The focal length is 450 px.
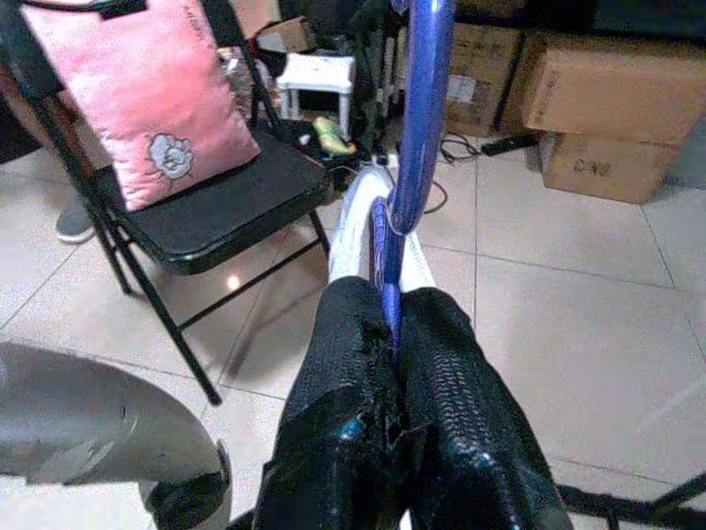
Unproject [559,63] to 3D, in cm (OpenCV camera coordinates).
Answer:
(55.0, -53.5, 118.4)

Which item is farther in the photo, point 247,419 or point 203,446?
point 247,419

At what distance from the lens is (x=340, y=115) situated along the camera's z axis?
5.026ft

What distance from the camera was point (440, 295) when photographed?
87 millimetres

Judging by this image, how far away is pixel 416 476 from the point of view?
6.1 cm

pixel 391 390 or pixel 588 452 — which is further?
pixel 588 452

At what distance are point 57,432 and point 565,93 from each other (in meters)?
1.347

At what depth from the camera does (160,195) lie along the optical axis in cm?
81.7

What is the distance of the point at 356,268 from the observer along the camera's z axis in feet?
0.355

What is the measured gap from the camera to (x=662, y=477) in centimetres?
82.8

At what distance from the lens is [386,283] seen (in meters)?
0.089

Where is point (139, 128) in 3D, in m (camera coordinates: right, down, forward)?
(-0.370, -0.231, 0.759)

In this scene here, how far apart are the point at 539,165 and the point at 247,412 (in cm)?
121.0

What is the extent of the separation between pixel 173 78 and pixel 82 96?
0.481 feet

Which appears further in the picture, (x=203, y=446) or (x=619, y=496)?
(x=619, y=496)

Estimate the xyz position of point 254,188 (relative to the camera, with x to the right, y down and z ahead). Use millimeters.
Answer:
(-197, -146, 868)

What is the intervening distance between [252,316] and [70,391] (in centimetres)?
78.4

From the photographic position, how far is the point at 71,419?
0.306 m

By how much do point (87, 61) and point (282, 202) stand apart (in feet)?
1.235

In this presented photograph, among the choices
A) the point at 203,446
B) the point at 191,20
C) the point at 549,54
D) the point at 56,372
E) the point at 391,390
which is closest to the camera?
the point at 391,390

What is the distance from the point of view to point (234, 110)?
89.8 centimetres

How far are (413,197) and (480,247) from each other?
1205 millimetres

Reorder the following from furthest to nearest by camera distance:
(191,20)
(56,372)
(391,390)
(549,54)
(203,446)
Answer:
(549,54), (191,20), (203,446), (56,372), (391,390)
